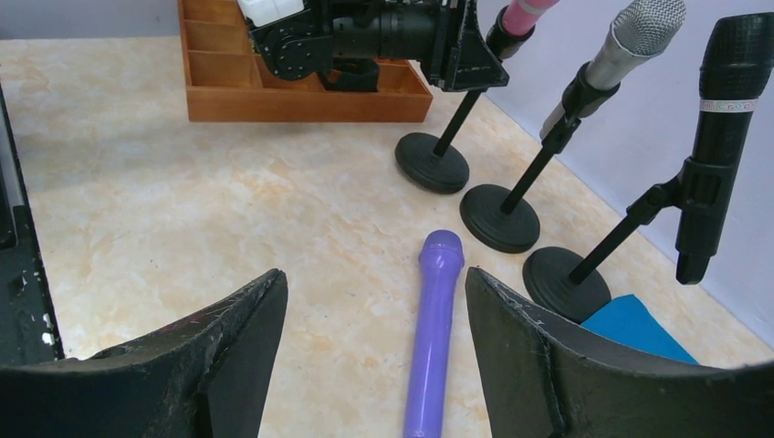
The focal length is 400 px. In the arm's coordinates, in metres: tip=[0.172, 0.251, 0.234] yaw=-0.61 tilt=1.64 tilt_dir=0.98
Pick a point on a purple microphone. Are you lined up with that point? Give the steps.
Purple microphone: pixel (433, 319)
Going straight down, the gripper lands: below the picture
Offset right in the picture ~ 0.104 m
Offset up in the picture ~ 0.102 m
Picture right, in the arm's axes = (cos(yaw), sin(yaw)) = (cos(-0.61), sin(-0.61)) = (0.820, -0.573)
Picture up, in the arm's axes = (-sin(yaw), cos(yaw)) = (0.573, 0.820)
Move = offset right * picture right + offset up * picture up = 0.104 * (0.820, -0.573) + 0.102 * (0.573, 0.820) = (0.144, 0.024) m
Target = tip + move = (0.172, 0.251) + (0.144, 0.024) = (0.316, 0.275) m
Distance to move = sqrt(0.144**2 + 0.024**2) = 0.146 m
Lined up (within 0.02 m)? 0.146 >= 0.02, so no
